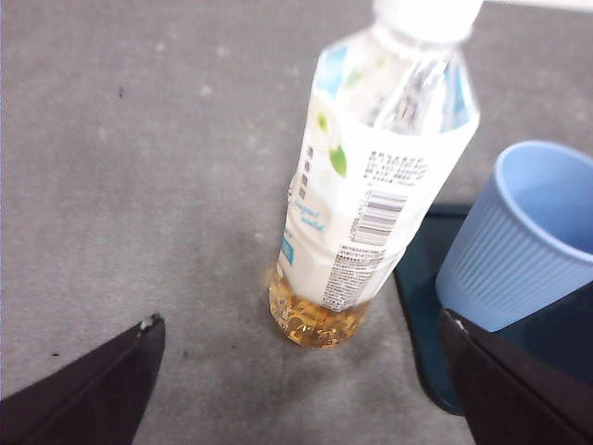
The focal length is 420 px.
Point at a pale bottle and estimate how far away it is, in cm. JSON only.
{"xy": [375, 177], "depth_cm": 15.2}
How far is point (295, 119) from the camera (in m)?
0.400
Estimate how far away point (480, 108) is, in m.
0.464
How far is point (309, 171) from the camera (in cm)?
17.6
